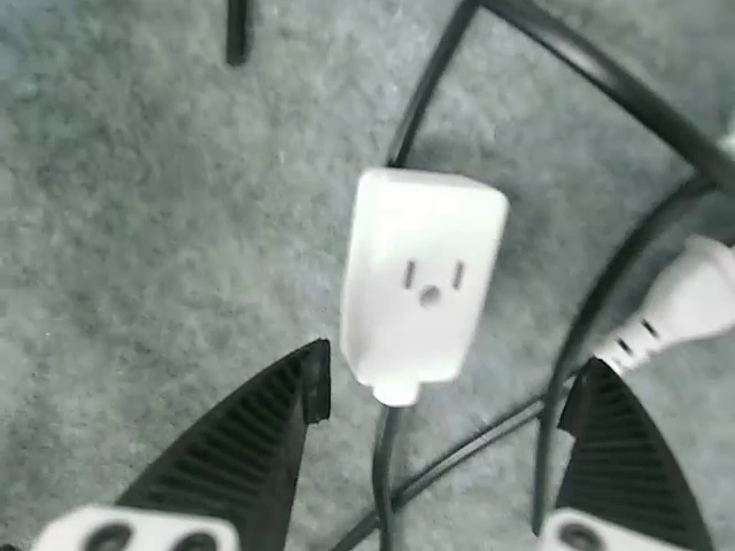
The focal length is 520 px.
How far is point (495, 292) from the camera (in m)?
0.140
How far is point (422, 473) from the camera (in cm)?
16.3
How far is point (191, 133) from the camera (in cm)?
12.7
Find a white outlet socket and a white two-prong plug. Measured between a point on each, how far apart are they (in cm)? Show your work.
White outlet socket: at (422, 286), depth ≈ 11.6 cm
White two-prong plug: at (689, 296), depth ≈ 12.6 cm
Difference in the image plane ≈ 6.6 cm
Depth difference = 12.6 - 11.6 = 1.0 cm
Total distance = sqrt(difference in the image plane^2 + depth difference^2) = sqrt(6.6^2 + 1.0^2) = 6.7 cm
